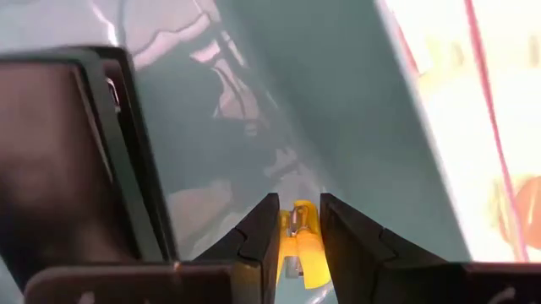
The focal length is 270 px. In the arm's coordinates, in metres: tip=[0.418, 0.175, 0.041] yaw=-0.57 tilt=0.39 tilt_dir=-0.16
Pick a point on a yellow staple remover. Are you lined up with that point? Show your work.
Yellow staple remover: at (304, 254)
Going straight down, the gripper lands at: (298, 202)
Gap right in the image ≈ -0.004 m
Gap up in the image ≈ -0.014 m
Image right, in the arm's axes = (cos(yaw), sin(yaw)) = (cos(-0.57), sin(-0.57)) = (0.842, -0.540)
Image up, in the arm's axes = (-sin(yaw), cos(yaw)) = (0.540, 0.842)
Move = gap right × image right + gap up × image up = -0.004 × (0.842, -0.540) + (-0.014) × (0.540, 0.842) = (-0.011, -0.010) m
Goal = tip + move = (0.418, 0.175) + (-0.011, -0.010) = (0.407, 0.165) m
Length of the move = √((-0.011)² + (-0.010)²) = 0.015 m
Lined up (within 0.02 m)? 0.015 < 0.02, so yes
